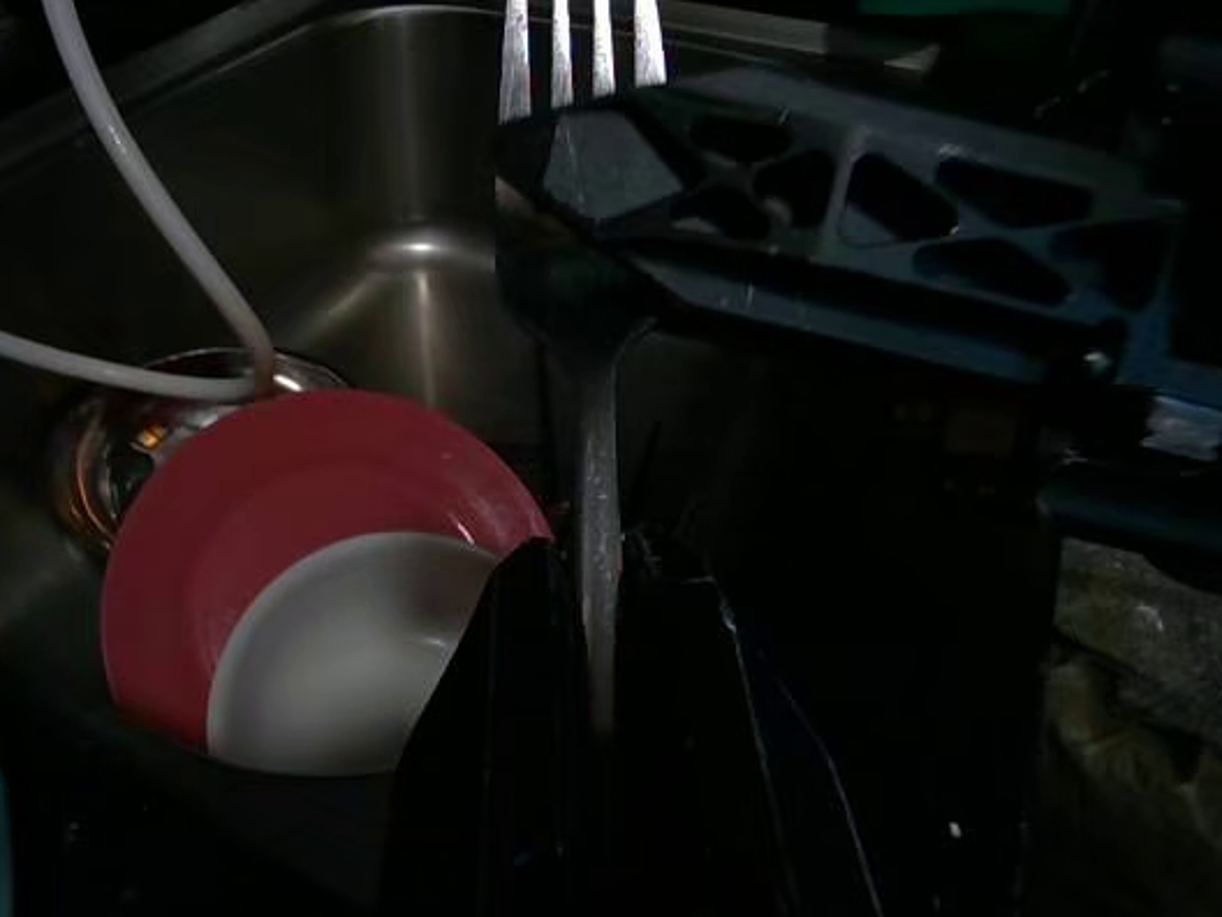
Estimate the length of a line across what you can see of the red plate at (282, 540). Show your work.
Actual size ≈ 18.4 cm
Opposite edges: (104, 649), (461, 431)
Size in the image = sqrt((461 - 104)^2 + (649 - 431)^2) = 418 px
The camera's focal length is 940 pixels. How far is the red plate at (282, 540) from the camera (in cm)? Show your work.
Distance = focal length * actual size / size in the image = 940 * 18.4 / 418 = 41.4 cm
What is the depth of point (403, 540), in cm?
43.5
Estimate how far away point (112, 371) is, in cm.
41.8
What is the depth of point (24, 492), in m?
0.460
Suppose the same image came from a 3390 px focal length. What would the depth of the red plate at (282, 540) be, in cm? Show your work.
Distance = focal length * actual size / size in the image = 3390 * 18.4 / 418 = 149.2 cm
